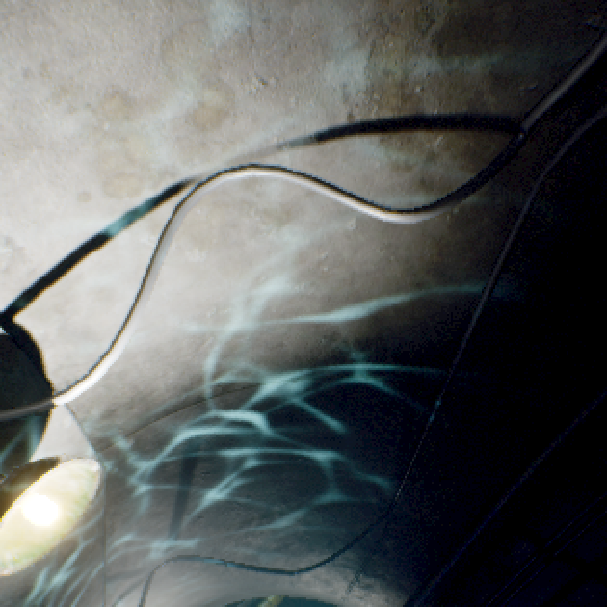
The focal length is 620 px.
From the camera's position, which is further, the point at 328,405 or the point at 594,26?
the point at 328,405

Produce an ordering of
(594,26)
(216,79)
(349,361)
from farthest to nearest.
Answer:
(349,361), (216,79), (594,26)

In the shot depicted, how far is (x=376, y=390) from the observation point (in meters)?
4.09

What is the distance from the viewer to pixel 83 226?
2447 mm

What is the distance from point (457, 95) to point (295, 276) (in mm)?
1208

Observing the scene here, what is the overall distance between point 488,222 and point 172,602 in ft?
15.9

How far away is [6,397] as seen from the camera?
2566 millimetres

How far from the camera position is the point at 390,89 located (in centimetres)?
227

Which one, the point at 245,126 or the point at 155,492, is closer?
the point at 245,126

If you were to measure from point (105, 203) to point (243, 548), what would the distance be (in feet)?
12.7

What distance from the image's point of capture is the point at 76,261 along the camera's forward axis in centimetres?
255

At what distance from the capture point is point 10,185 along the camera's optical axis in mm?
2159

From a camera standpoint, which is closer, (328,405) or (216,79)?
(216,79)

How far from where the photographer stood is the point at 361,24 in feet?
6.78

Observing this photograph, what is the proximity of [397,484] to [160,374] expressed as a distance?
2.23m

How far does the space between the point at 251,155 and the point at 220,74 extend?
36 centimetres

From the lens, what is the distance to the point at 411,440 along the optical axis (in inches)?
171

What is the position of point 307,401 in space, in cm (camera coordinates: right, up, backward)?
(4, -68, -416)

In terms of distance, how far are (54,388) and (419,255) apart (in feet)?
5.98

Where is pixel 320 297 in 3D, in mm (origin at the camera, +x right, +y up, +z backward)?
(107, 7, -3317)

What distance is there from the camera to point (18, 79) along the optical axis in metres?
1.93

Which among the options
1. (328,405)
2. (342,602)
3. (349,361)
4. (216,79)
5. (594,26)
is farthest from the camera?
(342,602)

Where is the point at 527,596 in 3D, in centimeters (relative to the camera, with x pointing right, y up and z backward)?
(188, -245, -464)
